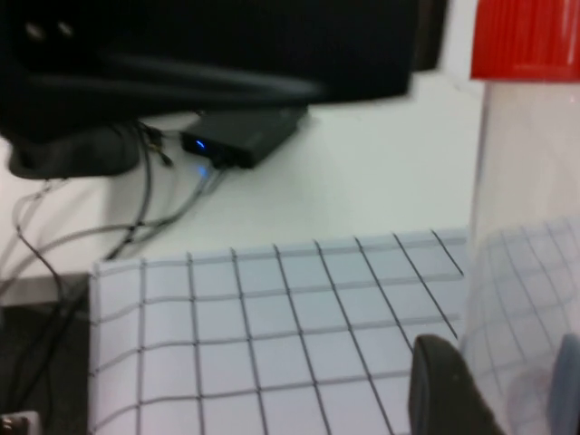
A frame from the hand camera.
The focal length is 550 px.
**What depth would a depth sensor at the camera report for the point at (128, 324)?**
Along the camera's viewing axis, the point at (128, 324) is 15.5 inches out.

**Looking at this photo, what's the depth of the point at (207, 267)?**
The camera depth at the point at (207, 267) is 17.7 inches.

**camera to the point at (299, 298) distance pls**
As far as I can tell, the point at (299, 298) is 16.9 inches from the camera.

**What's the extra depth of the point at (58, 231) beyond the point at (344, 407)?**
Compared with the point at (344, 407), the point at (58, 231) is farther from the lens by 5.2 inches.

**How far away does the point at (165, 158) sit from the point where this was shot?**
The point at (165, 158) appears at a camera distance of 22.9 inches.

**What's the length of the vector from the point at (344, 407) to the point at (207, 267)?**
The point at (207, 267) lies at a distance from the point at (344, 407) of about 6.5 inches.

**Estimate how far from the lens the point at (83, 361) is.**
Measured from the camera, the point at (83, 361) is 14.1 inches away.

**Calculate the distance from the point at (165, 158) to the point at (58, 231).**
The estimated distance from the point at (58, 231) to the point at (165, 158) is 5.8 inches.

